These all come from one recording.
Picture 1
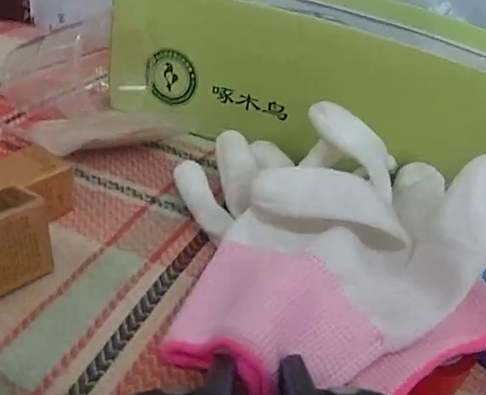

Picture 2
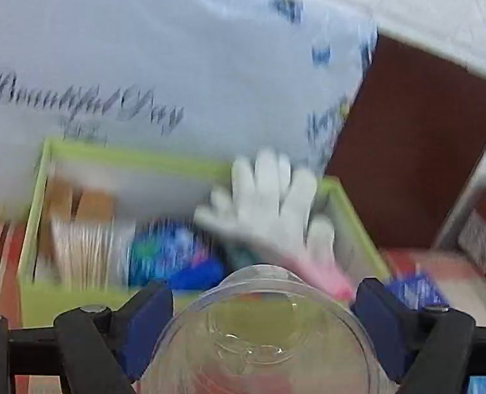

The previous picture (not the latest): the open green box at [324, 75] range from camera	0.272 meters
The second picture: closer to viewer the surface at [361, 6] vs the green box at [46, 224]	the green box at [46, 224]
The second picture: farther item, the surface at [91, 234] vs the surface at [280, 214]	the surface at [280, 214]
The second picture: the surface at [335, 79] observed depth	0.421 meters
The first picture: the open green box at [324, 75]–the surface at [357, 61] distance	0.019 meters
